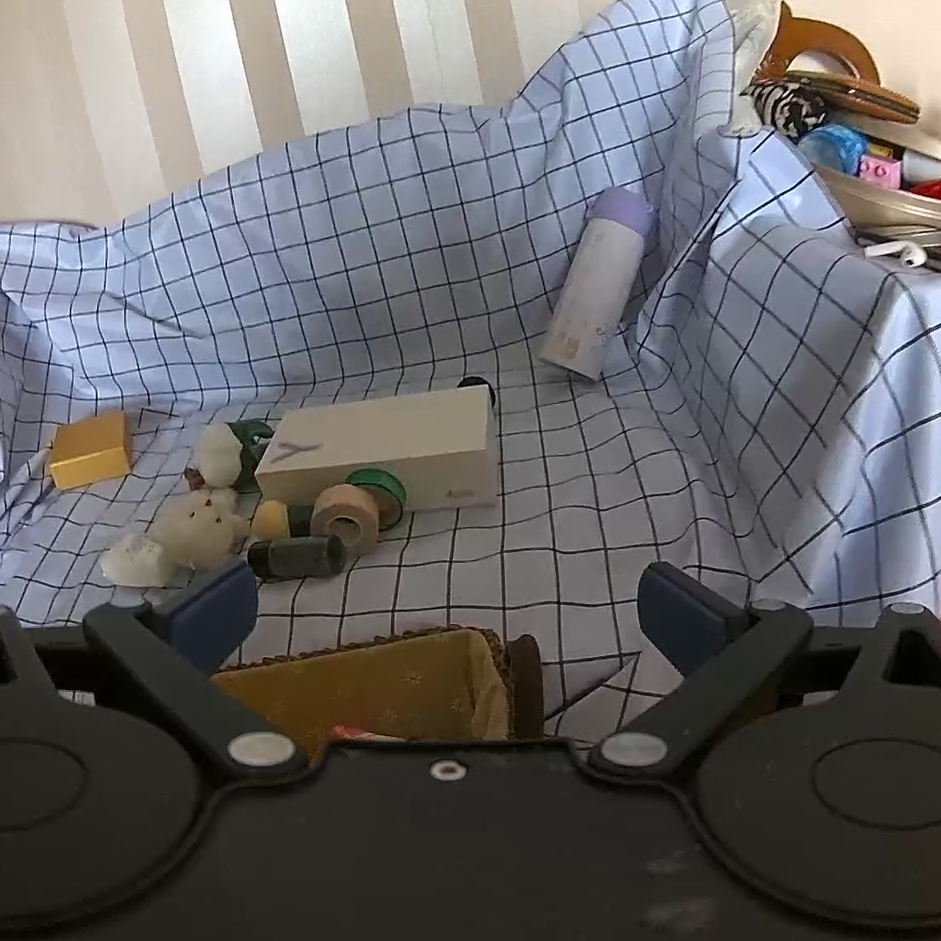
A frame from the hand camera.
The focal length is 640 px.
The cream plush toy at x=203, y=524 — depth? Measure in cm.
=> Approximately 43 cm.
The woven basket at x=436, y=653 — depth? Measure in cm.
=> Approximately 34 cm.
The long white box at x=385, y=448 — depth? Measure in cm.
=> Approximately 45 cm.
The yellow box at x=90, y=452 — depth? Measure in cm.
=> Approximately 55 cm.
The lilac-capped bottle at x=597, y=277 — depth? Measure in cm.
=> Approximately 55 cm.
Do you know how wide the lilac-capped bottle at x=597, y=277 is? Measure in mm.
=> Around 60 mm across.
